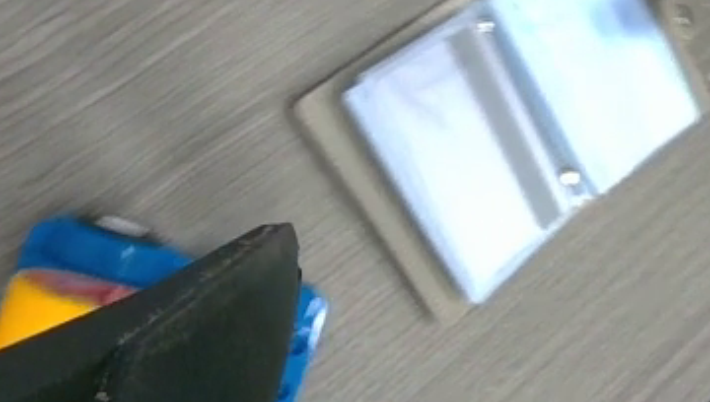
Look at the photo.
[INFO] the point at (610, 174) distance from lens: 35 centimeters.
[INFO] which nearer the point at (578, 302) or the point at (419, 50): The point at (419, 50).
[INFO] camera depth of the point at (322, 288): 33 centimeters.
[INFO] sensor-to-point at (525, 263) distance: 35 centimeters.
